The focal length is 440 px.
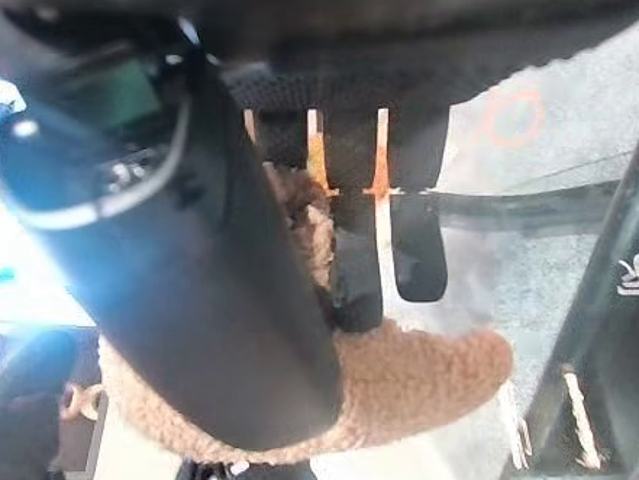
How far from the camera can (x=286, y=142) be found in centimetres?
11.2

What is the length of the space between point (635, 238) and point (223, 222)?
0.954 ft

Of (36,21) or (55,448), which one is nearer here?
(36,21)

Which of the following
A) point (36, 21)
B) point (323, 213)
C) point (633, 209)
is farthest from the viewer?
point (633, 209)

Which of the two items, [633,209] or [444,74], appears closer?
[444,74]

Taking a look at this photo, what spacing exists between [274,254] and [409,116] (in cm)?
5.5

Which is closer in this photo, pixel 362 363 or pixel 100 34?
pixel 100 34

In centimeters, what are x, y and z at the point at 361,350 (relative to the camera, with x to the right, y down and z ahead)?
(1.1, 2.9, 11.5)

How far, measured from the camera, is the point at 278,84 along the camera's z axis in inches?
2.83

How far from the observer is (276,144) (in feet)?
0.370

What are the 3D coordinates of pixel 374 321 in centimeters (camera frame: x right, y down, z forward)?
(1.5, 2.2, 11.7)

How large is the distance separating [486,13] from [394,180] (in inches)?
2.63

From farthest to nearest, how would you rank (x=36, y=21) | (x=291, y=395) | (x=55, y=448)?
1. (x=55, y=448)
2. (x=291, y=395)
3. (x=36, y=21)

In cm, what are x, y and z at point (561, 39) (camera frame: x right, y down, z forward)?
(3.1, -2.5, 5.5)

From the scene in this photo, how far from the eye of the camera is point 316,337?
7.9 cm

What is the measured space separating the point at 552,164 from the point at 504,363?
32.1cm

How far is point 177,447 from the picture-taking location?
0.303 feet

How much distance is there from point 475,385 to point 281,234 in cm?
8.3

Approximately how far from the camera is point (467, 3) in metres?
0.048

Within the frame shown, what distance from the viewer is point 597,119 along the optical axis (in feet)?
1.126

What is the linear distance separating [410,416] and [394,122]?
0.075 m

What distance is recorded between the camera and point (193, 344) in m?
0.065

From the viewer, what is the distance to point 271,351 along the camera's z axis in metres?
0.071
